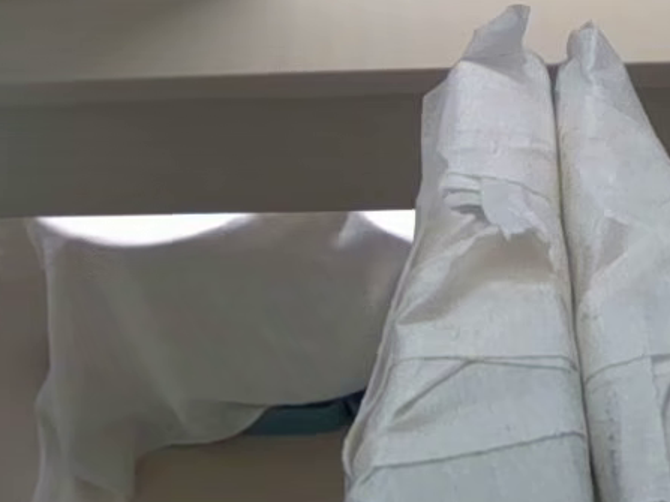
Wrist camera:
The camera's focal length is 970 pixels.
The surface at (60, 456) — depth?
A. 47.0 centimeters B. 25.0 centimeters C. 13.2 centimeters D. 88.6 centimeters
D. 88.6 centimeters
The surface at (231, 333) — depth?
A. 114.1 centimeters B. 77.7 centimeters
B. 77.7 centimeters
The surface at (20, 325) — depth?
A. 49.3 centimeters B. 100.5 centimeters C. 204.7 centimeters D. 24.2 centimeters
B. 100.5 centimeters
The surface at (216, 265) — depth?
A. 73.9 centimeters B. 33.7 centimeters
A. 73.9 centimeters
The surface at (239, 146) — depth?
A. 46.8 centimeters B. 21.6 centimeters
A. 46.8 centimeters
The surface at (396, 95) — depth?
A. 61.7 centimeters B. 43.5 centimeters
B. 43.5 centimeters
